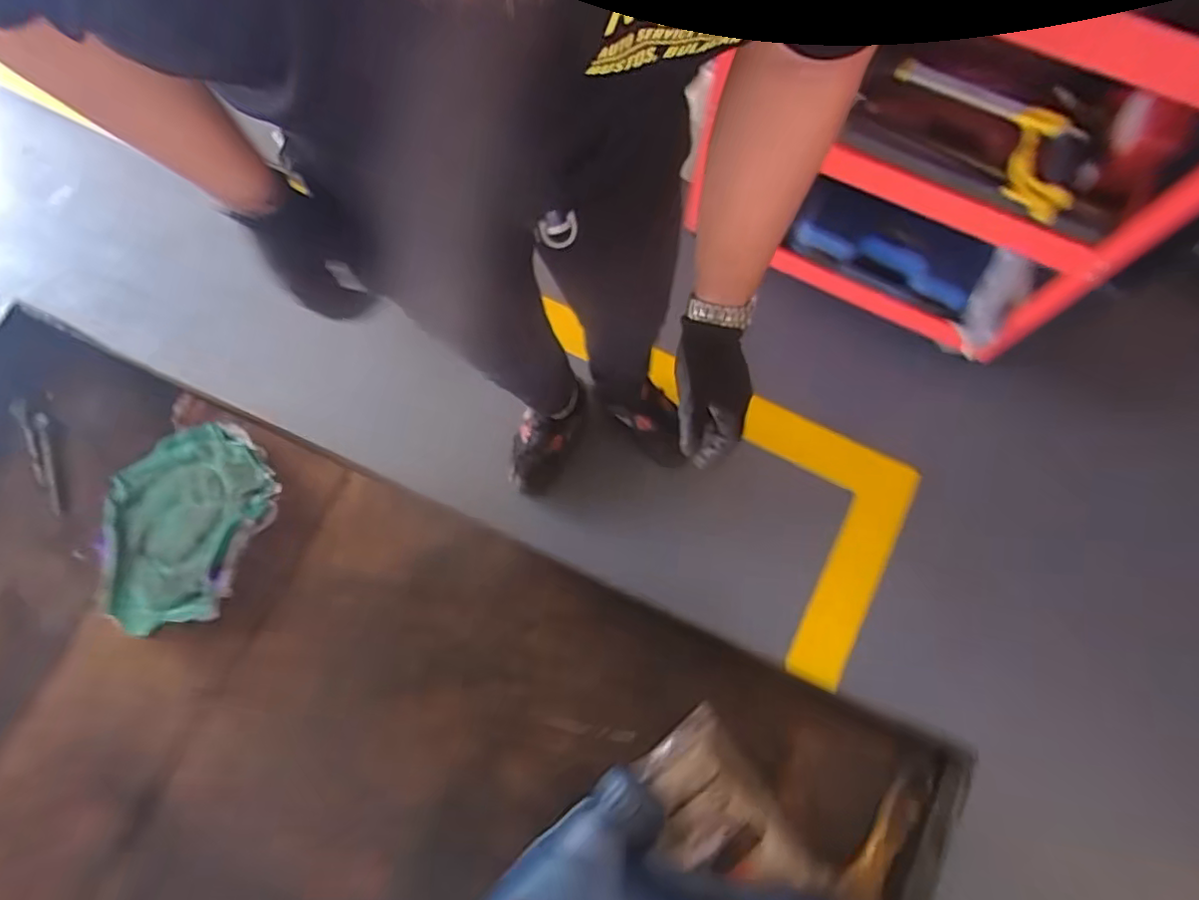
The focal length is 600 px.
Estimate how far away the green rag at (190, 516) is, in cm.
45.3
